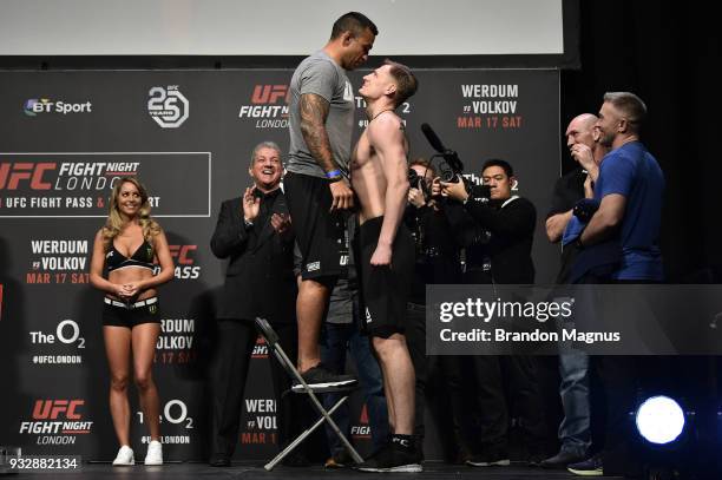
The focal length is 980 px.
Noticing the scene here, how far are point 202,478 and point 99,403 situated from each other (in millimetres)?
2015

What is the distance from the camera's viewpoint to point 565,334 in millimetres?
4641

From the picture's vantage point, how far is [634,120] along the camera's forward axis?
3.96 metres

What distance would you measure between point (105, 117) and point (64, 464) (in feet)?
6.92

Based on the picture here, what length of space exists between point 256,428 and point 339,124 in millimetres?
2336

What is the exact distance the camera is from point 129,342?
5.48 metres

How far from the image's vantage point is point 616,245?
3838 millimetres

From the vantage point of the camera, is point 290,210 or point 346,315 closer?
point 290,210

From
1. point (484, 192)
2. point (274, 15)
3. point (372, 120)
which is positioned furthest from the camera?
point (274, 15)

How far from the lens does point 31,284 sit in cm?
589

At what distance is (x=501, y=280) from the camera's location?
5.15m

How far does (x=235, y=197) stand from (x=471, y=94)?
1.56 meters

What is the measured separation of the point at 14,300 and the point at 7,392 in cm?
55

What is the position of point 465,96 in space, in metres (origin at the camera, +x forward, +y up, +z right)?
(5.93, 0.87, 0.63)

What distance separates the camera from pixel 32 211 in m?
5.93

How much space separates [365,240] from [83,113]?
2.76 metres

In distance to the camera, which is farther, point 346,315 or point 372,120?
point 346,315

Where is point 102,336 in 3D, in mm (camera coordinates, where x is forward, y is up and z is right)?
(5871, -581, -1555)

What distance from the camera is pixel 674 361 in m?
3.37

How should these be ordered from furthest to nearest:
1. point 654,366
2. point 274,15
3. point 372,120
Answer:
point 274,15, point 372,120, point 654,366

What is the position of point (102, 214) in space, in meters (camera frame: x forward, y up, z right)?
(5.93, 0.16, -1.57)

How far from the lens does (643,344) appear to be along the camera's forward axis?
3.53m

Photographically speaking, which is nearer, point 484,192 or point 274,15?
point 484,192
